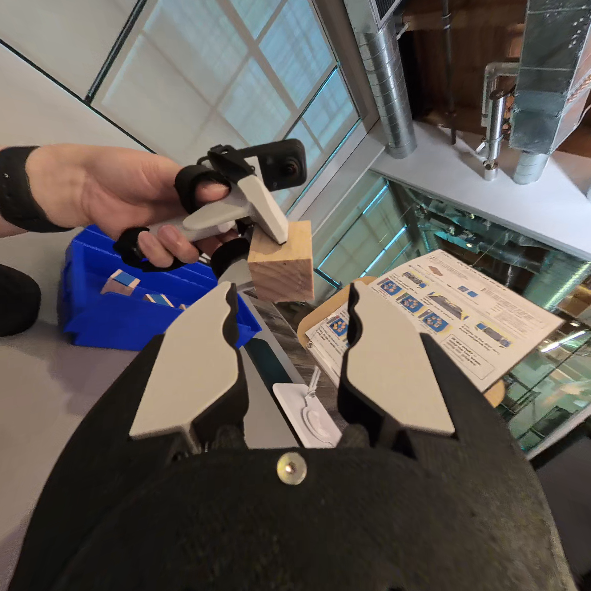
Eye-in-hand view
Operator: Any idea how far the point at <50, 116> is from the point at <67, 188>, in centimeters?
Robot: 268.6
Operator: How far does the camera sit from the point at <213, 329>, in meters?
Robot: 0.093
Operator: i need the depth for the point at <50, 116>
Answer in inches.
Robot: 73.3
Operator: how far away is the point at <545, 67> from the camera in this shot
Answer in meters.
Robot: 1.505
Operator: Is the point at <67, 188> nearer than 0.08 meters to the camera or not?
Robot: No.
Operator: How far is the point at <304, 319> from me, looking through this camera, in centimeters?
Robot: 57.4
